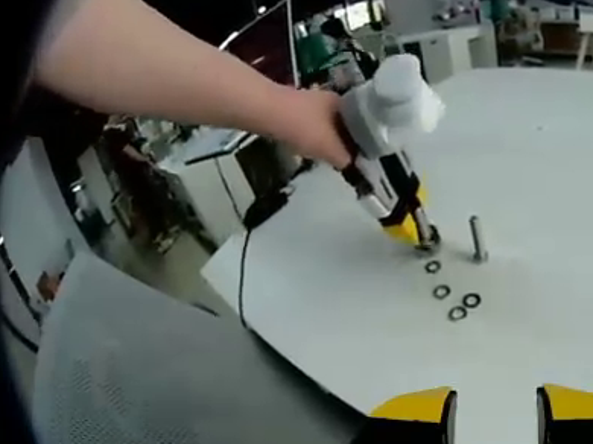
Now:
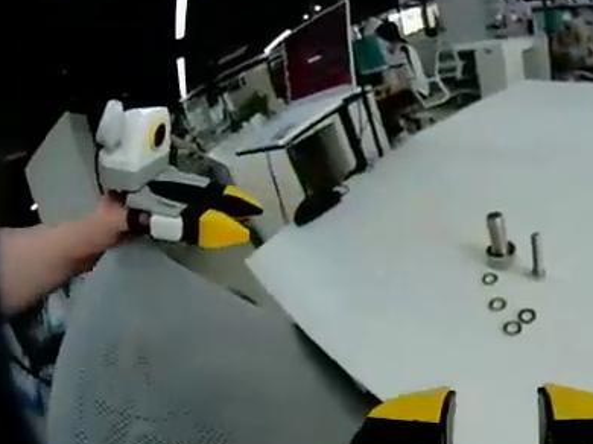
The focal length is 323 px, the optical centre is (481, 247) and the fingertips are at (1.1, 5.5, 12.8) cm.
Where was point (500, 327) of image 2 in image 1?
[445, 314]
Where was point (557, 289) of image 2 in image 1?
[506, 275]
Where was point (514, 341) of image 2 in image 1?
[461, 327]
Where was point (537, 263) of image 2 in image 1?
[479, 247]
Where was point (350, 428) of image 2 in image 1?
[315, 431]
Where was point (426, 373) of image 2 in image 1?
[385, 370]
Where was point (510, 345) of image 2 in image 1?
[457, 333]
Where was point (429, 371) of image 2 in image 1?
[388, 368]
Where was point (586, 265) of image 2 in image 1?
[531, 247]
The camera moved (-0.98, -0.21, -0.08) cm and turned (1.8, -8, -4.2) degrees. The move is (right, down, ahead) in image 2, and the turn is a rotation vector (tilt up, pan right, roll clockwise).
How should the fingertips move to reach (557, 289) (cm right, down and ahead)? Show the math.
In image 1: (506, 275)
Lens distortion: small
Without the rotation = (506, 275) rotated by (-1.8, 8, 4.2) degrees = (550, 289)
Disparity in x = 550 - 557 = -7 px, too small to triangulate
Estimated depth: about 34.3 cm
Right of the camera: about 8.2 cm
Down from the camera: about 4.7 cm
From the fingertips = (right, down, depth) - fingertips = (8.2, 4.7, 34.3) - (1.1, 5.5, 12.8) = (7.1, -0.8, 21.5) cm
Between the fingers? no
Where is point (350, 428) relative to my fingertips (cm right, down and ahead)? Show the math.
In image 1: (315, 431)
Lens distortion: too large to triangulate
Estimated depth: about 26.0 cm
Right of the camera: about -12.8 cm
Down from the camera: about 17.7 cm
From the fingertips = (right, down, depth) - fingertips = (-12.8, 17.7, 26.0) - (1.1, 5.5, 12.8) = (-13.9, 12.2, 13.2) cm
Between the fingers? no
